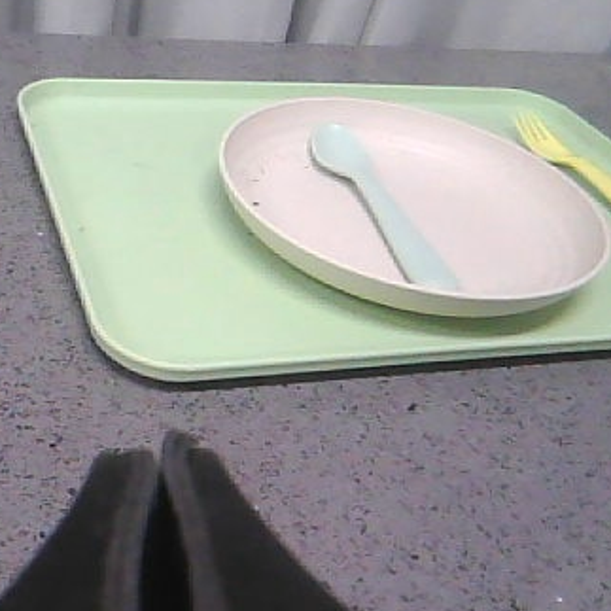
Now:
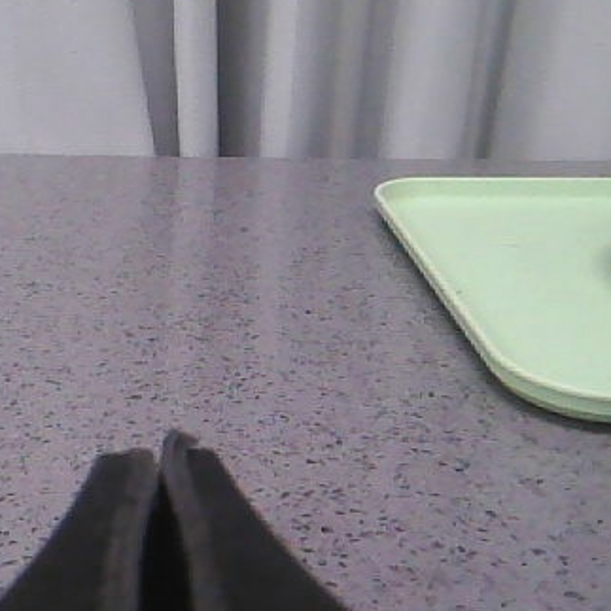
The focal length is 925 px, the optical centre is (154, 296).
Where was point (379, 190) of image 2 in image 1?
[21, 94]
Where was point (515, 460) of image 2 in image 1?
[100, 430]
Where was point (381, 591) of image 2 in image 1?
out of view
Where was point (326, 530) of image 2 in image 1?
out of view
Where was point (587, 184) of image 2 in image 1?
[211, 86]
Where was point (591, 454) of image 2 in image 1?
[160, 417]
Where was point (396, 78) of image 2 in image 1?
out of view
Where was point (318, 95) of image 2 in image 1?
out of view
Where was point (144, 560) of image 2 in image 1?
on the gripper
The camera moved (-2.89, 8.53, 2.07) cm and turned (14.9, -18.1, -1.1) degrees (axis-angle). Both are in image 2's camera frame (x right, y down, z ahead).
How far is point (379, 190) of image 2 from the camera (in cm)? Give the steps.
Match in image 1: (21, 94)
Lens distortion: small
Corrected for the turn = (21, 94) rotated by (-14.9, 18.1, 1.1) degrees = (319, 340)
Parallax in y = 340 - 190 = 150 px
Pixels from centre = 340 - 296 = 44 px
Depth = (focal length * move down - pixels from centre * move ahead) / parallax = (925 * 8.53 - 44 * 2.07) / 150 = (7890.25 - 91.08) / 150 = 7799.17 / 150 = 52.0 cm
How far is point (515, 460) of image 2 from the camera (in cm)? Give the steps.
Match in image 1: (100, 430)
Lens distortion: small
Corrected for the turn = (100, 430) rotated by (-14.9, 18.1, 1.1) degrees = (401, 704)
Parallax in y = 704 - 460 = 244 px
Pixels from centre = 704 - 296 = 408 px
Depth = (focal length * move down - pixels from centre * move ahead) / parallax = (925 * 8.53 - 408 * 2.07) / 244 = (7890.25 - 844.56) / 244 = 7045.69 / 244 = 28.9 cm
